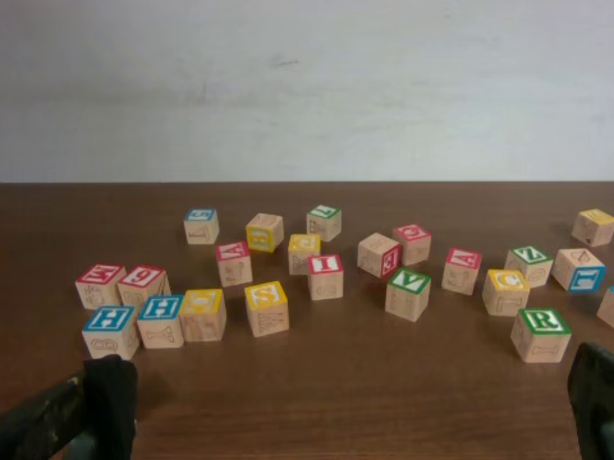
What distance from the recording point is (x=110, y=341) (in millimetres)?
325

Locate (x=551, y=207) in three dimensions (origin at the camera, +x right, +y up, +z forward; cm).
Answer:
(34.1, 3.1, 55.2)

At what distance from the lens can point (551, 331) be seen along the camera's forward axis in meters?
0.30

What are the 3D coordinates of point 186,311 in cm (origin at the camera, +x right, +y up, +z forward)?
(-9.5, -6.4, 33.7)

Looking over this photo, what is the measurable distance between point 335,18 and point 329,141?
0.540 feet

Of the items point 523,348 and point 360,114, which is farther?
point 360,114

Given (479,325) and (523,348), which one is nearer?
(523,348)

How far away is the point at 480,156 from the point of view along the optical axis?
2.028 feet

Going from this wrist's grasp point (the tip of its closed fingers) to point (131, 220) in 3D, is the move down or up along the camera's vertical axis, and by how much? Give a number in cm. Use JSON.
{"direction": "up", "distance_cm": 4.6}

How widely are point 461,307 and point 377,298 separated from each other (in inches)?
3.06

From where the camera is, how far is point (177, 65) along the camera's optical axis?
0.58m

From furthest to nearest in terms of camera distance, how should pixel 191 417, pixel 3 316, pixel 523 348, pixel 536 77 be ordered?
pixel 536 77, pixel 3 316, pixel 523 348, pixel 191 417

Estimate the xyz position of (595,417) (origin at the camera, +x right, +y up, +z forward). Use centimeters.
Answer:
(5.8, -3.8, 7.9)

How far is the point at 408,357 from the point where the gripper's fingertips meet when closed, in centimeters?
25.4

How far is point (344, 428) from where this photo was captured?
0.28 m

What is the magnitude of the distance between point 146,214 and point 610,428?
567 millimetres

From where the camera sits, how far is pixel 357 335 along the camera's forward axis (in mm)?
351

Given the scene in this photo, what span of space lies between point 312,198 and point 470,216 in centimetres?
21.7

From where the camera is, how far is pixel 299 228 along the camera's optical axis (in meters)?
0.52

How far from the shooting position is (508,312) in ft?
1.19

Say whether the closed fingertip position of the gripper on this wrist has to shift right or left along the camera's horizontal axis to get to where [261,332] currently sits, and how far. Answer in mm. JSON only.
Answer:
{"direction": "left", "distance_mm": 44}

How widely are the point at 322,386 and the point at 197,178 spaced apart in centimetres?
44.2

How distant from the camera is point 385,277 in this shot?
422 millimetres

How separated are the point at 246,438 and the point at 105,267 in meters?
0.22

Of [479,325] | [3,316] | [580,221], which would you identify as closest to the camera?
[479,325]

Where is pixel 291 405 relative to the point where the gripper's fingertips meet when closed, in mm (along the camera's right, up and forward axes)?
(-17, -89, 197)

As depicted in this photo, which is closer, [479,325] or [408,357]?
[408,357]
